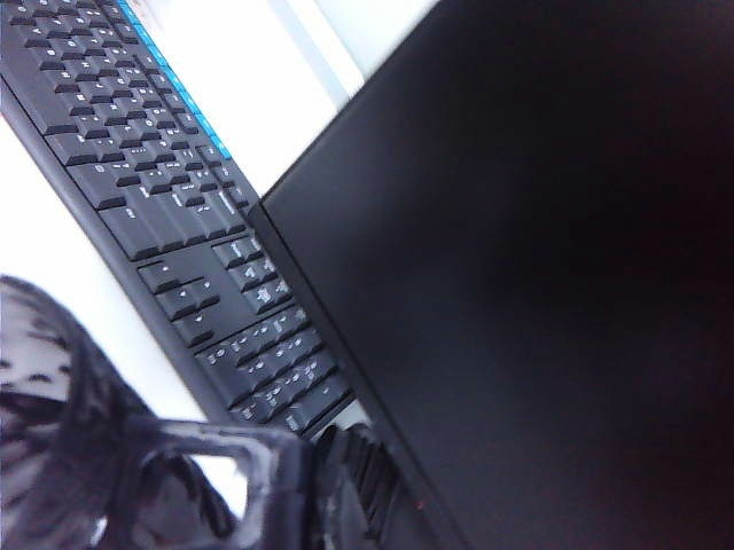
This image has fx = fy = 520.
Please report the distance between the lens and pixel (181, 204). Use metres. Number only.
0.381
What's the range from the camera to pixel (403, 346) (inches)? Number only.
11.0
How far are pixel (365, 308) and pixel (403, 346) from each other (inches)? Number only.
1.2
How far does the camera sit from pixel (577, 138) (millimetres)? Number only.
206
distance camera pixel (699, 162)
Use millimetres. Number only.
186
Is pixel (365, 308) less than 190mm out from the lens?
no
